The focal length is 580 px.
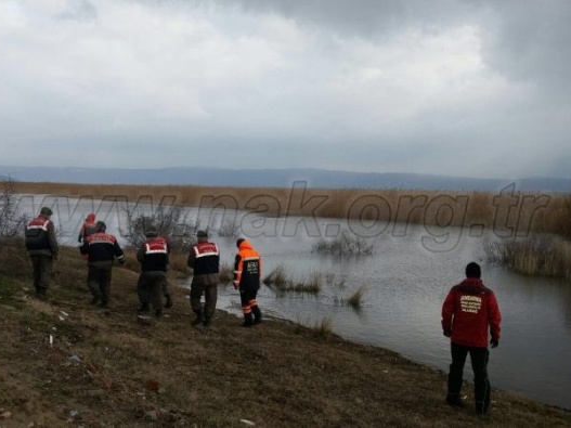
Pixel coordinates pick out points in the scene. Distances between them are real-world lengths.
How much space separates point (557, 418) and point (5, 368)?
6767 mm

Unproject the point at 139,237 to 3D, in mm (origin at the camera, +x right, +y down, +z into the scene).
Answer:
(-5468, 892, 21492)

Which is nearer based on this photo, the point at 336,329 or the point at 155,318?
the point at 155,318

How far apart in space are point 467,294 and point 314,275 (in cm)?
1137

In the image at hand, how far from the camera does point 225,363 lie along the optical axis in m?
8.29

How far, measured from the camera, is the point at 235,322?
11.8 meters

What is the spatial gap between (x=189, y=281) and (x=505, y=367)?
33.7 feet

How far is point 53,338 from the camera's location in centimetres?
748

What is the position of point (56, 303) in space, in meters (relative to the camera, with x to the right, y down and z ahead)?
(-4.11, 1.62, 10.29)

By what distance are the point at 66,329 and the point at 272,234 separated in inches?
956

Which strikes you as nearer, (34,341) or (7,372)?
(7,372)

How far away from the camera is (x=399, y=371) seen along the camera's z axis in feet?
30.7

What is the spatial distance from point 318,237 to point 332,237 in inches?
54.3

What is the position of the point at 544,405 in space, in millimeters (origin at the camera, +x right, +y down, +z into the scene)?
(3639, 2699, 8277)

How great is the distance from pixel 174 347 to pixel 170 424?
3281mm

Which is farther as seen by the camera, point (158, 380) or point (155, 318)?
point (155, 318)

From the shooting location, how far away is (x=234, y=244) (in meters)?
26.8

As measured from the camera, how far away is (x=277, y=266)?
20.9 m

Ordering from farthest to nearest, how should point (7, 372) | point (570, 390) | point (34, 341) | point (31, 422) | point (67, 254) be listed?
point (67, 254), point (570, 390), point (34, 341), point (7, 372), point (31, 422)

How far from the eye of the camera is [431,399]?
777 cm

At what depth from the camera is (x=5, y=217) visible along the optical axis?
45.4ft

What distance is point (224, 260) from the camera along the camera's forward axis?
21298mm

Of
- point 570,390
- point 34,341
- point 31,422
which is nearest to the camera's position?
point 31,422
